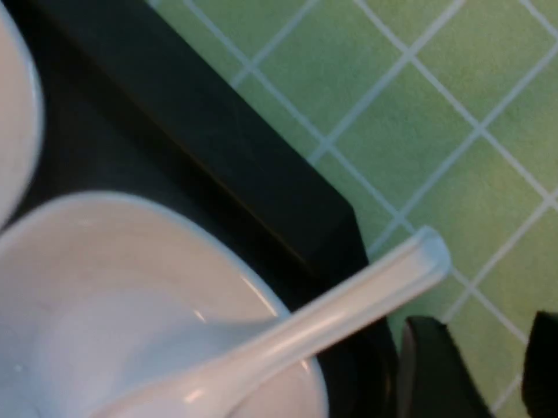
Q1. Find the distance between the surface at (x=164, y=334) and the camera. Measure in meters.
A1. I'd say 0.190 m.

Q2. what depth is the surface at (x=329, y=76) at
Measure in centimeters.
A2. 21.0 cm.

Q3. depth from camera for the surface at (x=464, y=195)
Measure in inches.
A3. Around 8.3 in.

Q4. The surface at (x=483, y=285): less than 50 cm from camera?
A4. yes

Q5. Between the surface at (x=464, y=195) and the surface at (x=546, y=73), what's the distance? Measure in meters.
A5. Estimated: 0.060 m.

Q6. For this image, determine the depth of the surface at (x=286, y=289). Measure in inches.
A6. It's about 7.6 in away.

